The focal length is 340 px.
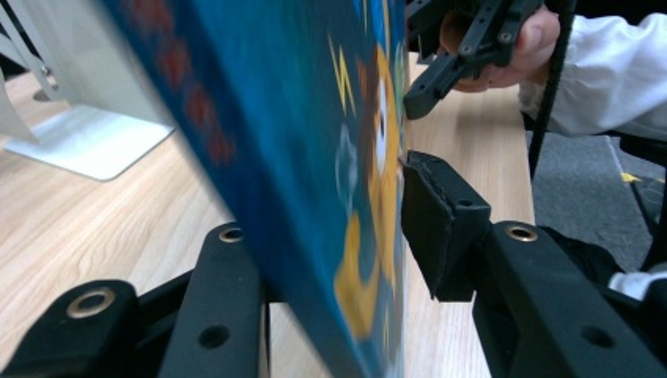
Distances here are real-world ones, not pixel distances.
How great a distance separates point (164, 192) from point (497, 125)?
0.32m

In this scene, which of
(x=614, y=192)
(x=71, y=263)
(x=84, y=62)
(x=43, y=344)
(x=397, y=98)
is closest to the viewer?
(x=43, y=344)

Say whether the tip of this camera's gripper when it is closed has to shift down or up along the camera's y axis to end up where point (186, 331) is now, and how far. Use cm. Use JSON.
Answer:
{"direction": "down", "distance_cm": 2.0}

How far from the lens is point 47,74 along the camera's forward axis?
0.34 m

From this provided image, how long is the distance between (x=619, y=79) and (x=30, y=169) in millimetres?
512

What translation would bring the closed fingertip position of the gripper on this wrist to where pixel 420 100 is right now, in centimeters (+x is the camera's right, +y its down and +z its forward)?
(4.1, -5.5, 9.0)

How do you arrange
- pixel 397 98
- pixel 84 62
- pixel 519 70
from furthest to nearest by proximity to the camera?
pixel 84 62, pixel 519 70, pixel 397 98

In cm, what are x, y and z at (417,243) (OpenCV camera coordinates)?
(2.4, 1.6, 9.8)

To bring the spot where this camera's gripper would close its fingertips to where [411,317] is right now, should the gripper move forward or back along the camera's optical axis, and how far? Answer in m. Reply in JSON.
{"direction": "forward", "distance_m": 0.085}

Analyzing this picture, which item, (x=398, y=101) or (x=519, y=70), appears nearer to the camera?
(x=398, y=101)

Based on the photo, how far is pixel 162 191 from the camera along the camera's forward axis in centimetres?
27.3

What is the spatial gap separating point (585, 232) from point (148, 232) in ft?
4.03

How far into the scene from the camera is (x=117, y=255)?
0.23 meters

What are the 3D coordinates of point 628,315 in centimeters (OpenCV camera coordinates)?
(5.5, 2.3, 6.3)

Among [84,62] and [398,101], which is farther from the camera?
[84,62]

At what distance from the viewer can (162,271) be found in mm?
218

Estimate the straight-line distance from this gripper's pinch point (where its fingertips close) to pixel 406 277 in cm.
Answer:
11.7

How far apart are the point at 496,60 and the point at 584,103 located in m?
0.16

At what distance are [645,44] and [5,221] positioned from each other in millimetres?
518

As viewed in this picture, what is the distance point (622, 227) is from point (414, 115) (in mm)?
1224

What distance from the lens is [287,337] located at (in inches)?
7.37

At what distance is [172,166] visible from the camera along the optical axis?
0.971ft

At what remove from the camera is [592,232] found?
105.2cm

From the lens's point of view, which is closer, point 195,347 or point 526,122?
point 195,347

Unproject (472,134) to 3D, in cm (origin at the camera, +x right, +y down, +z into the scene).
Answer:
(13.6, -5.3, 33.4)

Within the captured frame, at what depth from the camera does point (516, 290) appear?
0.207ft

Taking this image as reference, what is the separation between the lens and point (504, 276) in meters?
0.07
